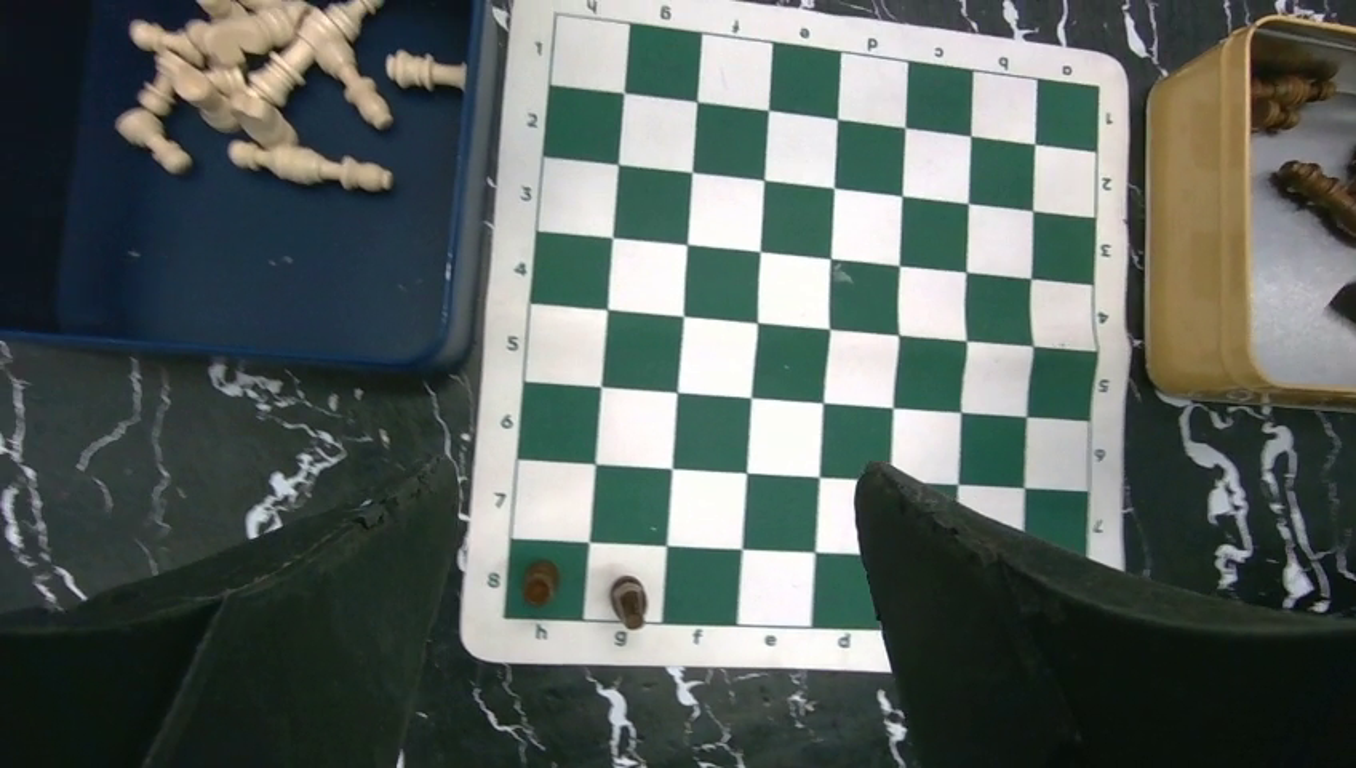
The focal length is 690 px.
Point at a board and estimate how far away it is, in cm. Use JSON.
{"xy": [806, 288], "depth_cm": 34.7}
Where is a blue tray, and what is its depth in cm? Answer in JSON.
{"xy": [227, 263], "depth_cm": 31.4}
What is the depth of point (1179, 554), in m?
0.366
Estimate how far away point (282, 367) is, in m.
0.316
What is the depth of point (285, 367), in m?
0.316
